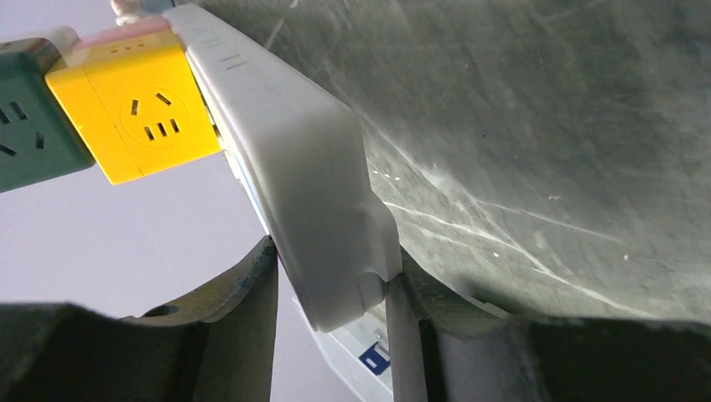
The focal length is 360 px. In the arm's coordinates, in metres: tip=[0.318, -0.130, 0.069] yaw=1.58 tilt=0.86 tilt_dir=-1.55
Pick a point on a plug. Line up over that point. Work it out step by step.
Plug: pixel (45, 154)
Spot straight below the gripper: (441, 173)
Offset right in the image ≈ -0.127 m
Offset up in the image ≈ 0.008 m
Image right, in the arm's axes = (cos(yaw), sin(yaw)) = (cos(1.58), sin(1.58)) = (-0.009, 1.000)
Image up, in the arm's axes = (-sin(yaw), cos(yaw)) = (-1.000, -0.009)
Move = offset right × image right + offset up × image up = -0.127 × (-0.009, 1.000) + 0.008 × (-1.000, -0.009) = (-0.007, -0.127) m
New position = tip + move = (0.318, -0.130) + (-0.007, -0.127) = (0.311, -0.257) m
Length of the move = √((-0.007)² + (-0.127)²) = 0.127 m
Lined up before the move (within 0.02 m)? 0.127 ≥ 0.02, so no
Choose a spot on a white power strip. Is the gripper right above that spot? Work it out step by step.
White power strip: pixel (289, 130)
Spot straight below the gripper: (441, 173)
Offset right in the image ≈ -0.001 m
Offset up in the image ≈ 0.067 m
Image right, in the arm's axes = (cos(yaw), sin(yaw)) = (cos(1.58), sin(1.58)) = (-0.009, 1.000)
Image up, in the arm's axes = (-sin(yaw), cos(yaw)) = (-1.000, -0.009)
Move = offset right × image right + offset up × image up = -0.001 × (-0.009, 1.000) + 0.067 × (-1.000, -0.009) = (-0.067, -0.002) m
New position = tip + move = (0.318, -0.130) + (-0.067, -0.002) = (0.251, -0.132) m
Length of the move = √((-0.067)² + (-0.002)²) = 0.067 m
Lined up (within 0.02 m)? 0.067 ≥ 0.02, so no
